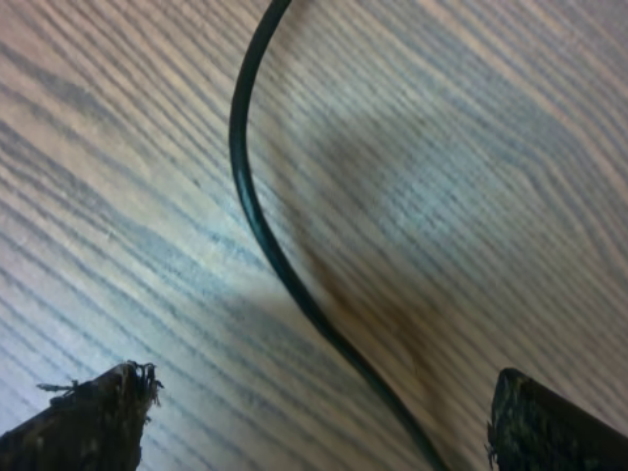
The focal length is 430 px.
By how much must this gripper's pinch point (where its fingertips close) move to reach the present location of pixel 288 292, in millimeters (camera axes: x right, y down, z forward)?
(-11, -15, 49)

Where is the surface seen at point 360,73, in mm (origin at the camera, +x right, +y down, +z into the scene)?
(15, -53, 138)

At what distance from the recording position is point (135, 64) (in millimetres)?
141

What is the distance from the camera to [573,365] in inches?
5.58

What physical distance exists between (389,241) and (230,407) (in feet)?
0.260

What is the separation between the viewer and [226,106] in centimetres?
14.1

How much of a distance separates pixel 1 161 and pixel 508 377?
16.7 centimetres

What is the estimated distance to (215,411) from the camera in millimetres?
148

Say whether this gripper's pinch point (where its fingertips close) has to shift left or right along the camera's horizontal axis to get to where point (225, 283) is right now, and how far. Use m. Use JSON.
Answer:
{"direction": "left", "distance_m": 0.032}

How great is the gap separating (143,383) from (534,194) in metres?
0.128

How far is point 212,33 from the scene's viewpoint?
0.139 m

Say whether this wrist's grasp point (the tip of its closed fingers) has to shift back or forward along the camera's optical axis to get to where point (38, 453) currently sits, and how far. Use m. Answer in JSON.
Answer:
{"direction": "back", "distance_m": 0.036}

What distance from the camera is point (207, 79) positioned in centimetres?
14.1

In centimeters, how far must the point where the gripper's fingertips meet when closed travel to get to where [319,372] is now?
5.2

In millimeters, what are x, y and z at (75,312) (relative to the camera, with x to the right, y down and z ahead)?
(-82, 26, 148)

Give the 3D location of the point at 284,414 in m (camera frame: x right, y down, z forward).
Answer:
(-0.010, 0.062, 0.147)

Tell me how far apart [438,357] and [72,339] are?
127 millimetres

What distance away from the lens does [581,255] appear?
13.9 cm

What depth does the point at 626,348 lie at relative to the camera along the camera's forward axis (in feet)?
0.461

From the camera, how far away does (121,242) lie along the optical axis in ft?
0.478

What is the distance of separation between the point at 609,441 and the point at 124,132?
14.9 cm

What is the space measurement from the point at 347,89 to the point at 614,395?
0.453 ft
